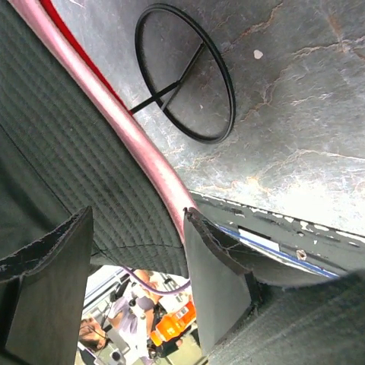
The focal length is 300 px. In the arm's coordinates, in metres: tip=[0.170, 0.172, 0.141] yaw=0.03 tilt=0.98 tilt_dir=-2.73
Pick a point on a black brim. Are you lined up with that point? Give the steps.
Black brim: at (51, 152)
Where the gripper would land, going straight down: (315, 92)
Offset right in the image ≈ -0.055 m
Offset up in the image ≈ 0.004 m
Image right, in the arm's axes = (cos(yaw), sin(yaw)) = (cos(0.03), sin(0.03)) = (1.000, 0.030)
Image up, in the arm's axes = (-sin(yaw), cos(yaw)) = (-0.030, 1.000)
Move = offset right · image right + offset up · image up = -0.055 · (1.000, 0.030) + 0.004 · (-0.030, 1.000) = (-0.055, 0.002) m
Target = tip + move = (0.170, 0.172) + (-0.055, 0.002) = (0.115, 0.174) m
Distance to move = √((-0.055)² + 0.002²) = 0.055 m
Lined up (within 0.02 m)? 0.055 ≥ 0.02, so no
